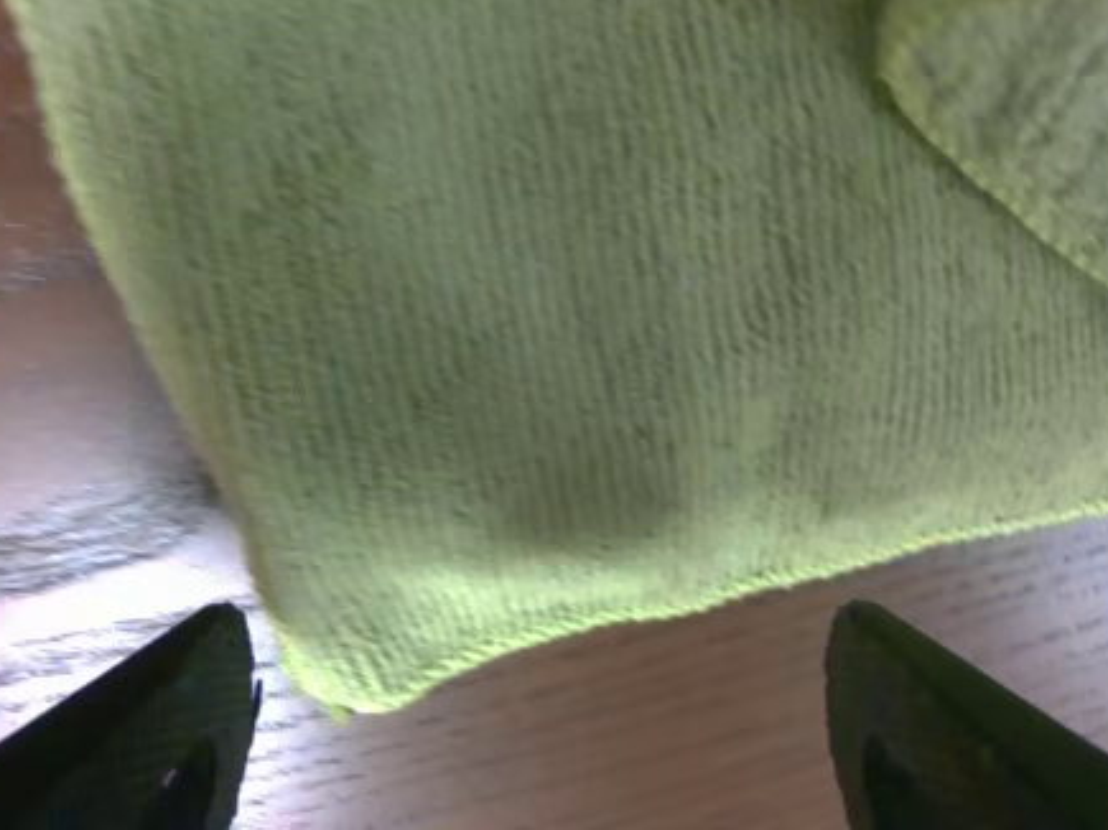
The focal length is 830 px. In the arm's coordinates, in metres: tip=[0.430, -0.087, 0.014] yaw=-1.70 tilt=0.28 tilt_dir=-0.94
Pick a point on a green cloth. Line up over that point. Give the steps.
Green cloth: pixel (714, 255)
Spot straight below the gripper: (503, 607)
Offset right in the image ≈ 0.022 m
Offset up in the image ≈ 0.046 m
Image right, in the arm's axes = (cos(yaw), sin(yaw)) = (cos(-1.70), sin(-1.70)) = (-0.129, -0.992)
Image up, in the arm's axes = (-sin(yaw), cos(yaw)) = (0.992, -0.129)
Move = offset right * image right + offset up * image up = 0.022 * (-0.129, -0.992) + 0.046 * (0.992, -0.129) = (0.043, -0.028) m
New position = tip + move = (0.430, -0.087) + (0.043, -0.028) = (0.473, -0.115) m
Distance to move = sqrt(0.043^2 + (-0.028)^2) = 0.051 m
Already lined up (within 0.02 m)? 0.051 >= 0.02, so no
